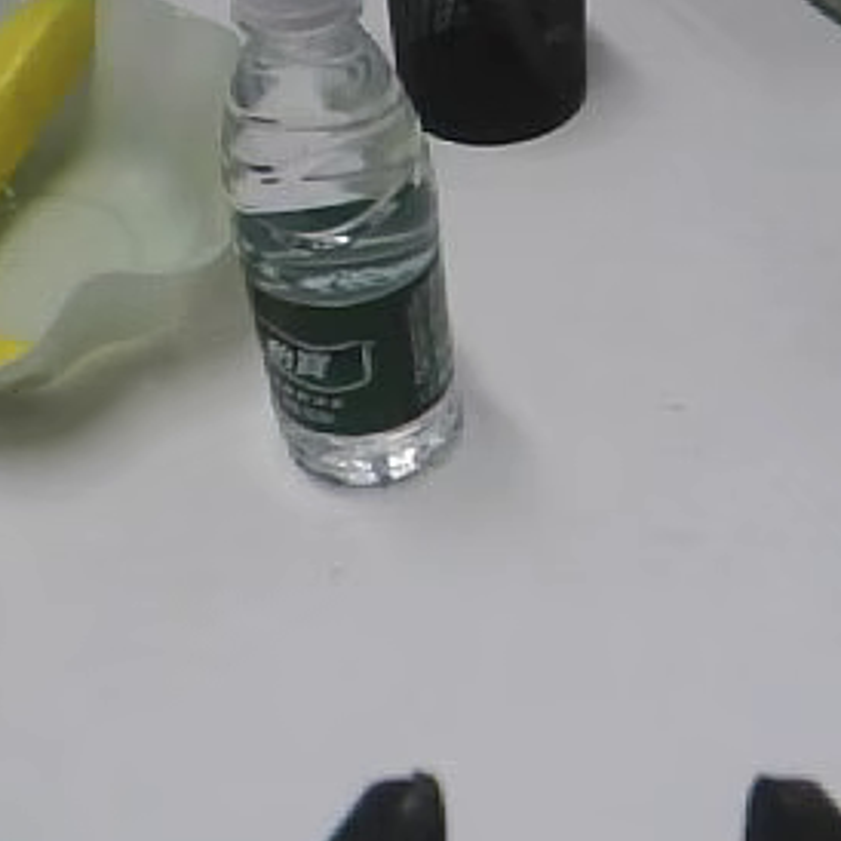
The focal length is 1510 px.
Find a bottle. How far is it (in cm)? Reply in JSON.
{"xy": [326, 167], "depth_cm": 39.8}
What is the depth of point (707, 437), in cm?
49.1
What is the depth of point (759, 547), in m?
0.460
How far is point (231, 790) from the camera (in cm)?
40.9
